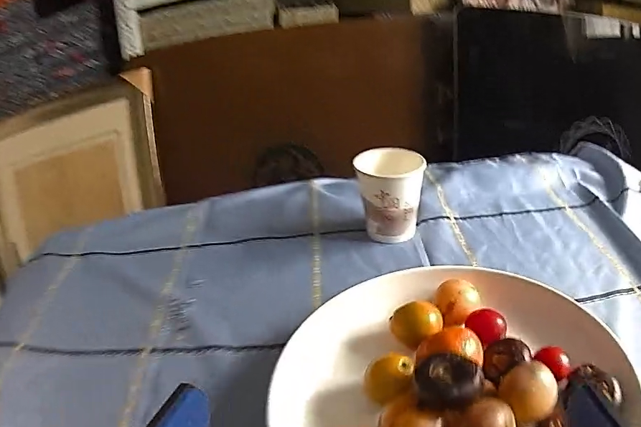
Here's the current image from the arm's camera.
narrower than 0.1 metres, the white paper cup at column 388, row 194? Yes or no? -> Yes
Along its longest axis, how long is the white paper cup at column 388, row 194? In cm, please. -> Probably 10.3 centimetres.
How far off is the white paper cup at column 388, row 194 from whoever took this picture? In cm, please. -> 42.6 centimetres or so.
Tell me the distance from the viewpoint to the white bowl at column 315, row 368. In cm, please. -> 30.3 centimetres, roughly.
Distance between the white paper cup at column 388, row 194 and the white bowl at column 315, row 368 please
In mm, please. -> The distance is about 195 millimetres.
